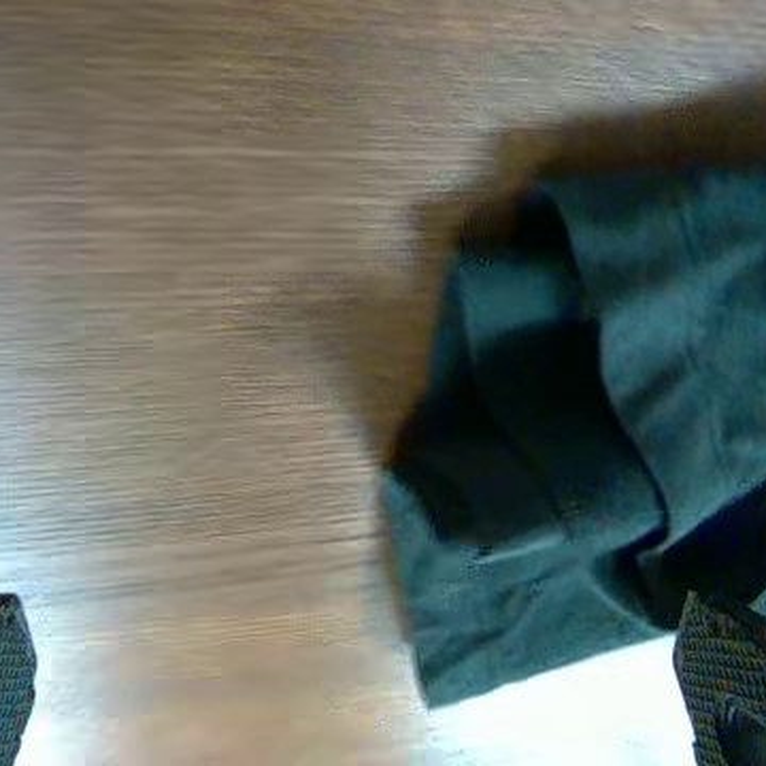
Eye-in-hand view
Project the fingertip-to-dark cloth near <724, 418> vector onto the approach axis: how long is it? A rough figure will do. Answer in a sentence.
Depth-wise, along the approach, the dark cloth near <724, 418> lies in front of the fingers by 5 centimetres.
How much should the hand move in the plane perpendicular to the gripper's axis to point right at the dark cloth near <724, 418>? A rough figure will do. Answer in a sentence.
Aligning the claw with the dark cloth near <724, 418> in the gripper frame takes 8 centimetres right and 0 centimetres up.
